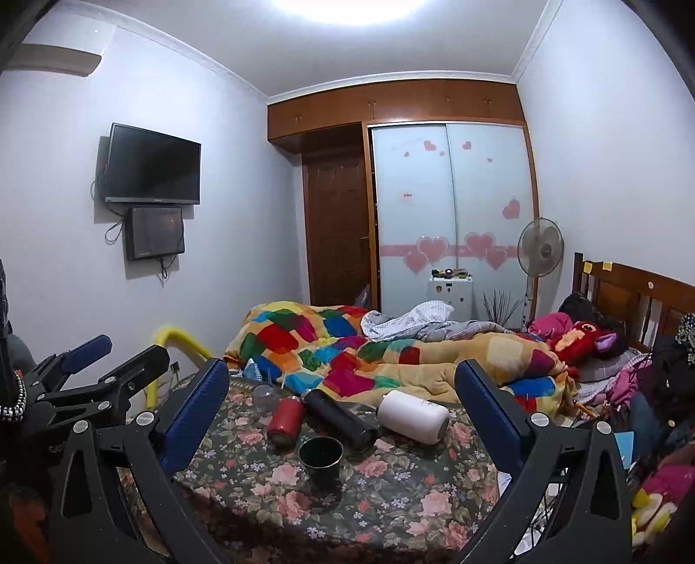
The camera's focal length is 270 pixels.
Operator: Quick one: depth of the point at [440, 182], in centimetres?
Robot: 212.3 cm
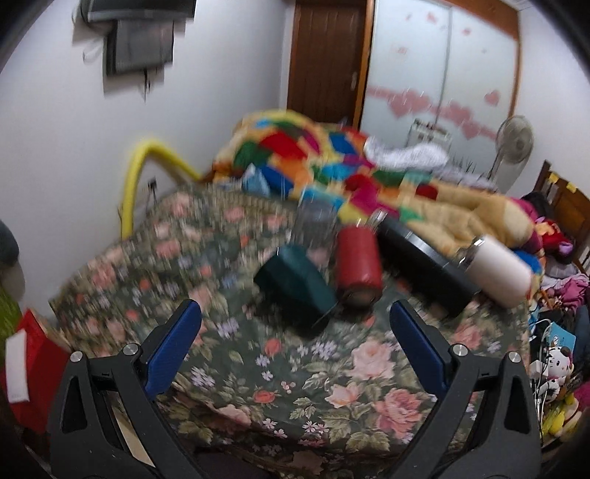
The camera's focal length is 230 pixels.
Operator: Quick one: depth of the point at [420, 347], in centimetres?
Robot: 7.6 cm
